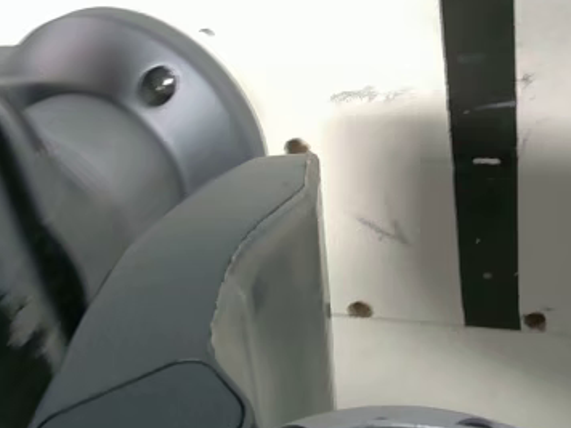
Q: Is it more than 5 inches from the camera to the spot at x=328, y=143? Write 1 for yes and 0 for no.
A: 1
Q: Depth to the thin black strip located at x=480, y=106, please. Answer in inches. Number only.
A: 7.2
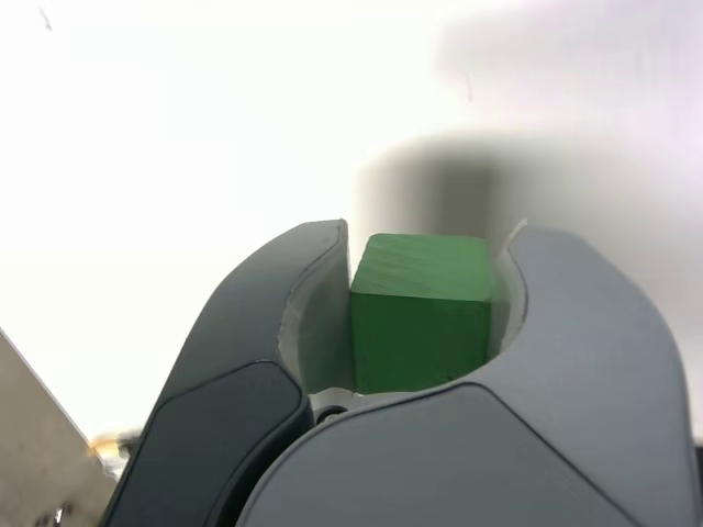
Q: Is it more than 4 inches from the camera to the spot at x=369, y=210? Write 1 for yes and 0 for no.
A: 1
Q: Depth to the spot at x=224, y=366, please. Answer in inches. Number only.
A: 3.0
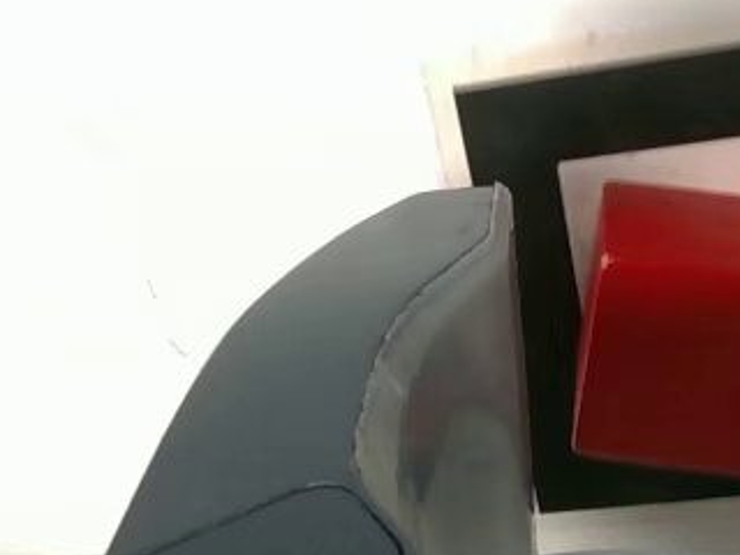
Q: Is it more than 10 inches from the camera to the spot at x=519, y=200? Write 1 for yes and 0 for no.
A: 0
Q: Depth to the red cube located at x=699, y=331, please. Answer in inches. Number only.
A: 5.9
